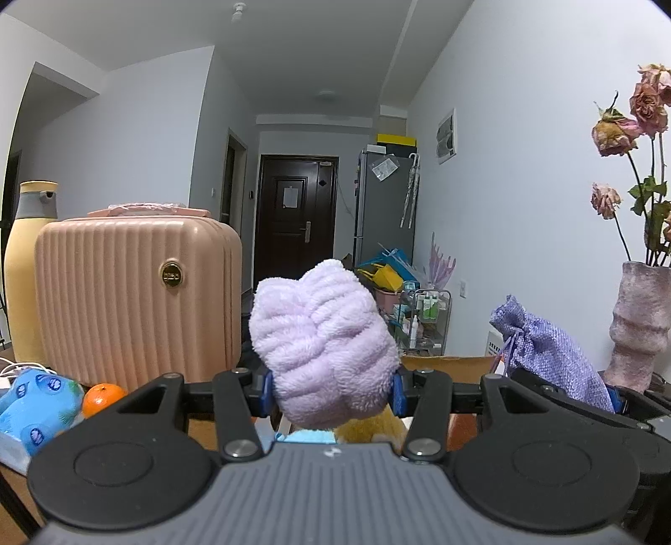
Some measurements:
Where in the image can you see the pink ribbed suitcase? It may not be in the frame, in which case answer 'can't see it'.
(134,310)
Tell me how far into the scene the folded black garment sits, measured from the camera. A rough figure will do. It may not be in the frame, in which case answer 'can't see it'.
can't see it
